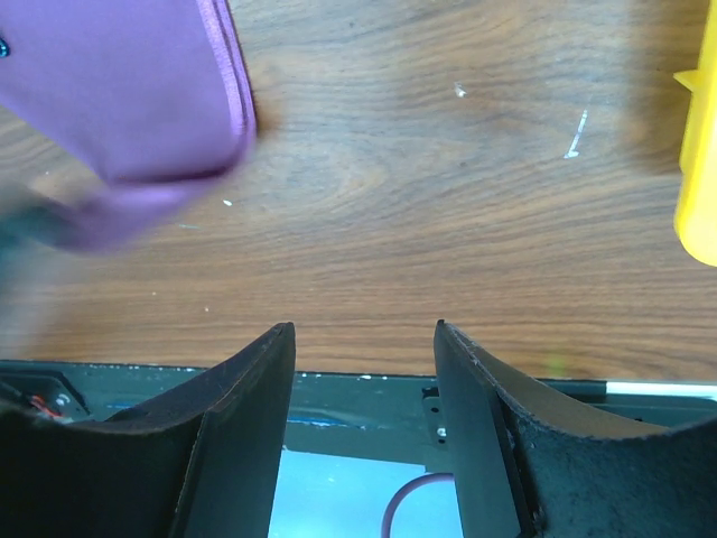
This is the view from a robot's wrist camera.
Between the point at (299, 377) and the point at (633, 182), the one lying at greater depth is the point at (299, 377).
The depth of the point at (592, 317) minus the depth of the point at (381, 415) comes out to -0.11 metres.
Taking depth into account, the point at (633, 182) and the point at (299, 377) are 0.29 metres apart.
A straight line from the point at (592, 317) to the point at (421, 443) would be 0.19 metres long.
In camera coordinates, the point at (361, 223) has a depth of 0.28 metres.
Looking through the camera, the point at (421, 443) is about 0.39 metres away.
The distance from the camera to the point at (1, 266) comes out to 0.41 metres.
